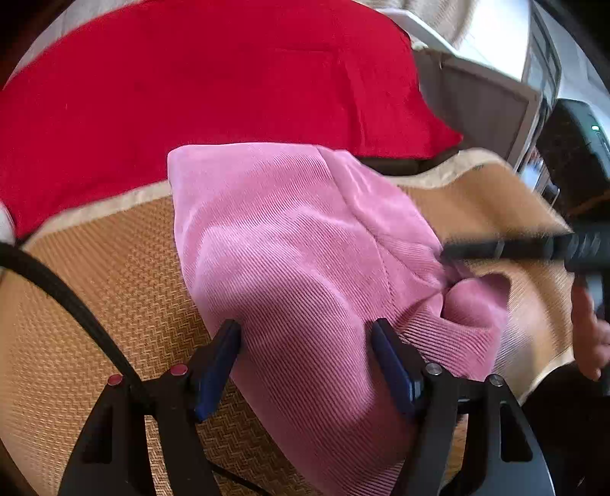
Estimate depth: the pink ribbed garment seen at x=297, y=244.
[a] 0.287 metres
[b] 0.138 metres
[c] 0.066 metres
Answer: [b] 0.138 metres
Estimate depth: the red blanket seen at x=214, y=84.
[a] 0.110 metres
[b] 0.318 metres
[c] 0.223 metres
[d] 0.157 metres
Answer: [b] 0.318 metres
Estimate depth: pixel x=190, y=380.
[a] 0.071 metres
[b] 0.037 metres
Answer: [a] 0.071 metres
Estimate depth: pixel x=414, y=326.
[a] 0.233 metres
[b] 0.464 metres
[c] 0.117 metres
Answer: [c] 0.117 metres
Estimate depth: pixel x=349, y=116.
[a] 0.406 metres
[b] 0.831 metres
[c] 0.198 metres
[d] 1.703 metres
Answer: [a] 0.406 metres
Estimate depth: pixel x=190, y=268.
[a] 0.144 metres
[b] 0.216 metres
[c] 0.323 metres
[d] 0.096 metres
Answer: [a] 0.144 metres
